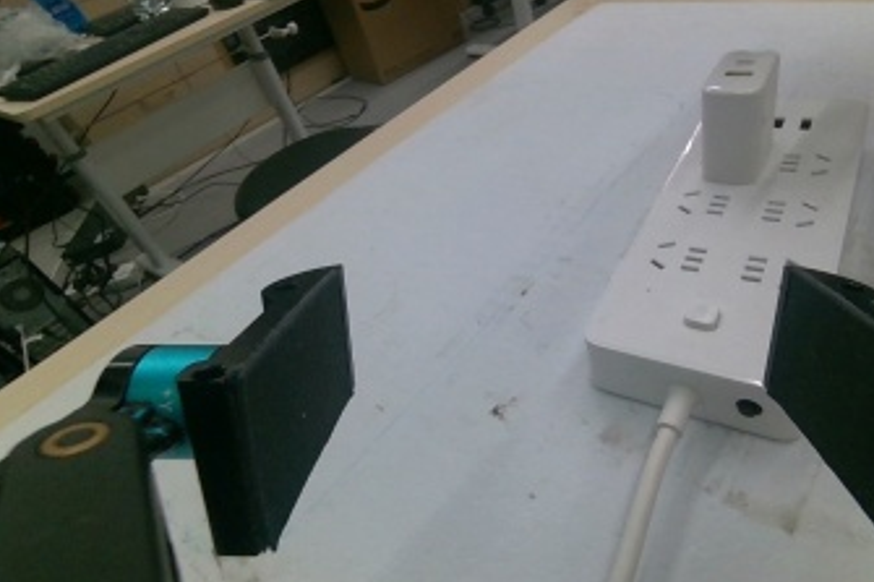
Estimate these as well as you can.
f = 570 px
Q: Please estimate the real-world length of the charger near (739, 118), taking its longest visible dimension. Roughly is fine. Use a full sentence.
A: Judging from the image, the charger near (739, 118) is about 0.07 metres long.
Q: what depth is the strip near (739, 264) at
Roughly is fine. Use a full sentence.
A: Measured from the camera, the strip near (739, 264) is 0.24 metres away.
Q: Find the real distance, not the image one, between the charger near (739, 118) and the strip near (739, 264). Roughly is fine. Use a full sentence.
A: A string stretched from the charger near (739, 118) to the strip near (739, 264) would measure 0.08 metres.
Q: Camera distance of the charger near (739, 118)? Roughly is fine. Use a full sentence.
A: The charger near (739, 118) sits 0.27 metres from the camera.
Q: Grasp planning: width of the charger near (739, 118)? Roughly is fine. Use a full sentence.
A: The breadth of the charger near (739, 118) is about 0.04 metres.
